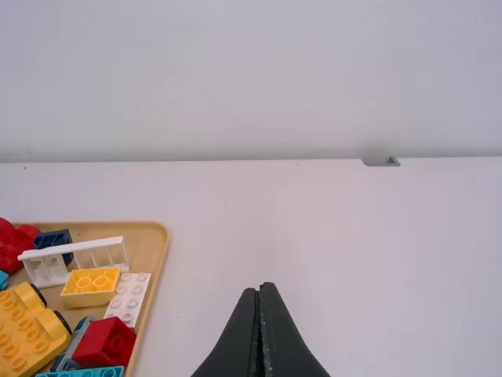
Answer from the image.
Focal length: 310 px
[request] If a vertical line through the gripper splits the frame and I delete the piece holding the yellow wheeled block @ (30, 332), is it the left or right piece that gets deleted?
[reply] Left.
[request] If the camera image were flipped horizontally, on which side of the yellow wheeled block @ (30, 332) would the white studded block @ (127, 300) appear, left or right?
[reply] Left.
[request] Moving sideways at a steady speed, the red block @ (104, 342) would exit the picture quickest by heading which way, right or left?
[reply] Left.
